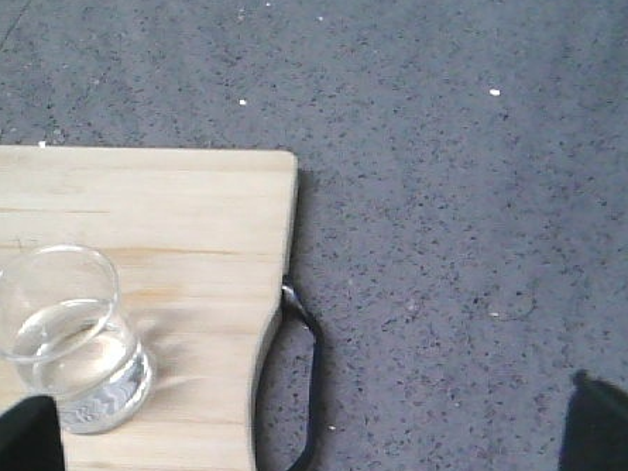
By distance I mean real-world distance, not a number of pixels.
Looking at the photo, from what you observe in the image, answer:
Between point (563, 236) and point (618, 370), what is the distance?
0.250ft

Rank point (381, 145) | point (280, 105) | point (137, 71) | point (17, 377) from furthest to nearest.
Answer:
point (137, 71)
point (280, 105)
point (381, 145)
point (17, 377)

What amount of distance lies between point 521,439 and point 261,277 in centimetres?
12.9

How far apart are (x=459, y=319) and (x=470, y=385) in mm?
34

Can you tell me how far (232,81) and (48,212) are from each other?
151 mm

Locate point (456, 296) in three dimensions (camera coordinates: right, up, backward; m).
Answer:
(0.067, -0.029, -0.323)

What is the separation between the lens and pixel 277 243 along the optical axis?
1.069ft

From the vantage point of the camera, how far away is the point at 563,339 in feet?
1.001

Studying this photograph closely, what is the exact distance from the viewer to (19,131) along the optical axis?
41.7 cm

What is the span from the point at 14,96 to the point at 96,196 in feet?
0.442

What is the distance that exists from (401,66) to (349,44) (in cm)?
4.2

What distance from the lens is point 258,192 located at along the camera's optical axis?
348 mm

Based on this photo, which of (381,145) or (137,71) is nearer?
(381,145)

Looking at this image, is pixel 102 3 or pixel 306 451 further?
pixel 102 3

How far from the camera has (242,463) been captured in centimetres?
25.5

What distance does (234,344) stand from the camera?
290 mm

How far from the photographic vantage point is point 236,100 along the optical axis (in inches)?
16.84

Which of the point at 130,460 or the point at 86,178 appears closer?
the point at 130,460

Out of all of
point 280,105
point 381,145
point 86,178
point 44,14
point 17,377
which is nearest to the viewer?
point 17,377

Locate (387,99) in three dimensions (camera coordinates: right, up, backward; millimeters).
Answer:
(45, 83, -422)

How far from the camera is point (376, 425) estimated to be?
28.2 cm

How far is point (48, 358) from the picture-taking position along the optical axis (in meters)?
0.246

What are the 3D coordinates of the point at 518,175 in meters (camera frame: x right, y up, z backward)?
(0.111, 0.032, -0.374)
